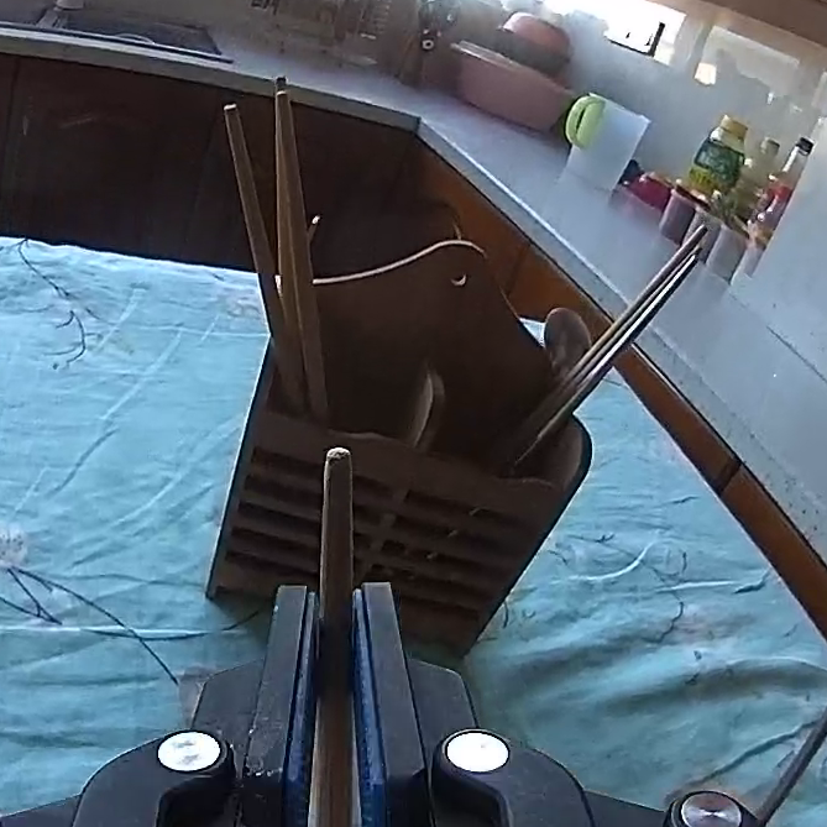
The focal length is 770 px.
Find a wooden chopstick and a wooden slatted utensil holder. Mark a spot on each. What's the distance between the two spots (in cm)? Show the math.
Wooden chopstick: pixel (297, 396), depth ~ 30.9 cm
Wooden slatted utensil holder: pixel (448, 529), depth ~ 33.6 cm
Difference in the image plane ~ 8.8 cm
Depth difference = 33.6 - 30.9 = 2.7 cm
Distance = sqrt(difference in the image plane**2 + depth difference**2) = sqrt(8.8**2 + 2.7**2) = 9.2 cm
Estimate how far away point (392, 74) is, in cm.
162.7
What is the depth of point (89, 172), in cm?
122.7
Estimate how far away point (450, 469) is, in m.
0.316
